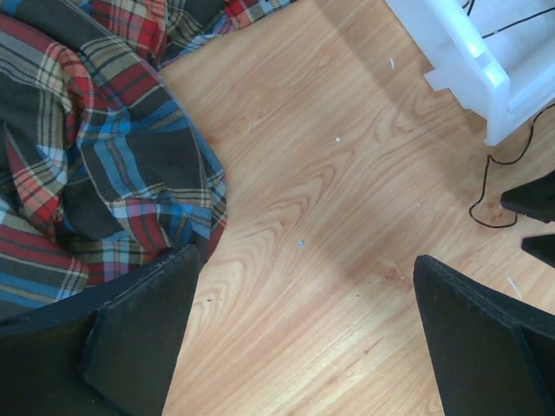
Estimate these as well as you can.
- Can you tell how far the plaid cloth @ (45, 156) is from the camera?
1. 1153 mm
2. 247 mm
3. 534 mm
4. 114 mm
- 2. 247 mm
- Depth of the point at (423, 165) from the viewer?
1. 123 mm
2. 593 mm
3. 1301 mm
4. 270 mm
- 4. 270 mm
- Give the depth of the white tray @ (487, 78) relative to the camera.
1. 300 mm
2. 184 mm
3. 797 mm
4. 489 mm
- 2. 184 mm
